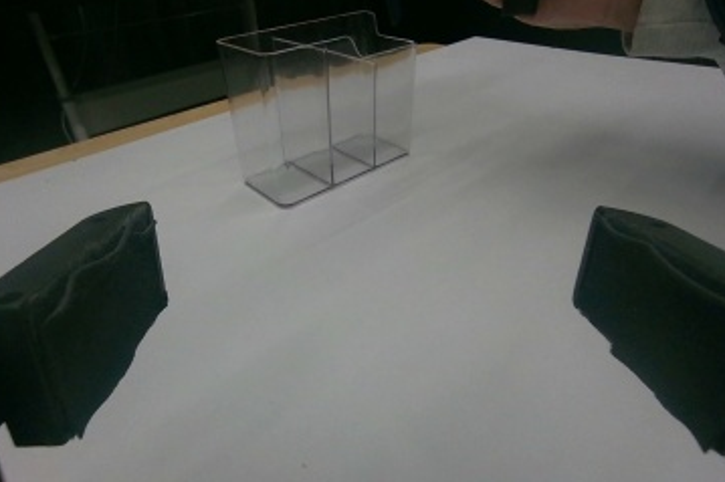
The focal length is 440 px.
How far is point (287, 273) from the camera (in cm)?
24.7
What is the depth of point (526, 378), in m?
0.183
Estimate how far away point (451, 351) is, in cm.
19.7
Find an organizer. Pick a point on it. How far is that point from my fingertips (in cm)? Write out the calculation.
Where the fingertips would meet: at (376, 247), depth ≈ 11.2 cm
Organizer: at (320, 73), depth ≈ 27.0 cm
Ahead = object depth - fingertip depth = 27.0 - 11.2 = 15.8 cm
Right of the fingertips ≈ -2.1 cm
Down from the fingertips ≈ -10.5 cm
Total distance = √(ahead² + right² + down²) = √(15.8² + (-2.1)² + (-10.5)²) = 19.1 cm
